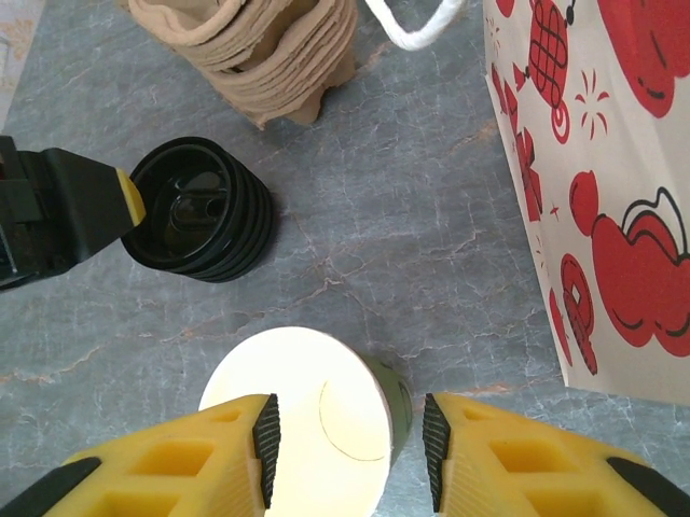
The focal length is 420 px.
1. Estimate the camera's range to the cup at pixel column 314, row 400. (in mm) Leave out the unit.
269
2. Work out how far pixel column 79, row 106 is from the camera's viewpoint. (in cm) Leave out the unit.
44.5
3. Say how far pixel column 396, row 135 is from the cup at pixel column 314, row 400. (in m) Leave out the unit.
0.193
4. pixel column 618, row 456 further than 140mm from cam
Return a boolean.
false
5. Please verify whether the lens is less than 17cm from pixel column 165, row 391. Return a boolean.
false
